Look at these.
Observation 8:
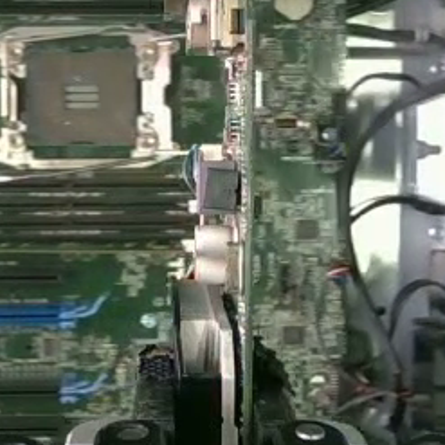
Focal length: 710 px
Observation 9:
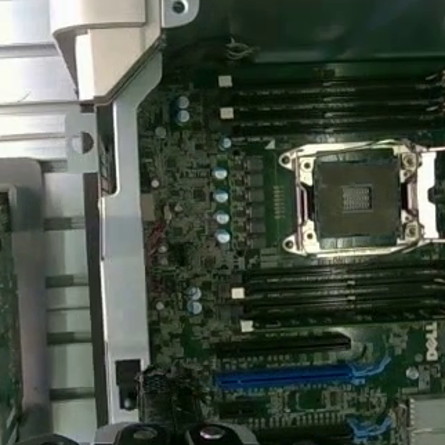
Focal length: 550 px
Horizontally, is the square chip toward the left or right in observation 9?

Right.

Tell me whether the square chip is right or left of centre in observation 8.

Left.

